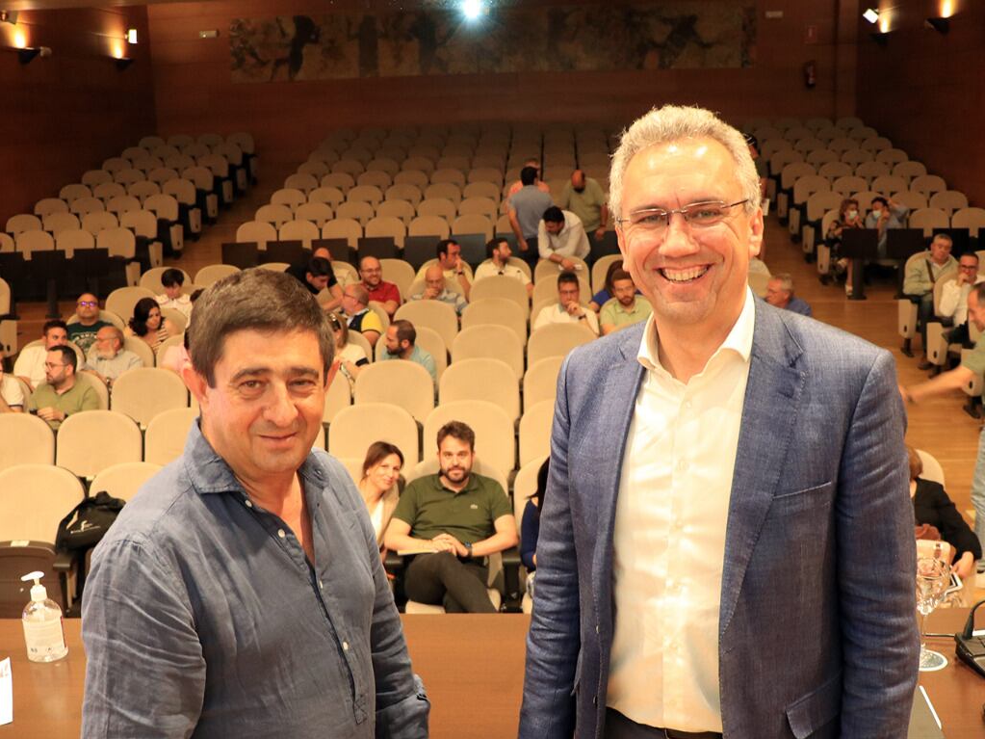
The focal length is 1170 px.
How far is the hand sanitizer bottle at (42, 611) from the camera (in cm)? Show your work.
Edges: (34, 571), (48, 662)
Physical size ≈ 19.3 cm
Size in the image = √((48 - 34)² + (662 - 571)²) = 92 px
Depth = focal length × physical size / size in the image = 1170 × 19.3 / 92 = 245.4 cm
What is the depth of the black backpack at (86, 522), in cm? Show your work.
Edges: (107, 492), (62, 552)
Physical size ≈ 28.3 cm
Size in the image = √((107 - 62)² + (552 - 492)²) = 75 px
Depth = focal length × physical size / size in the image = 1170 × 28.3 / 75 = 441.5 cm
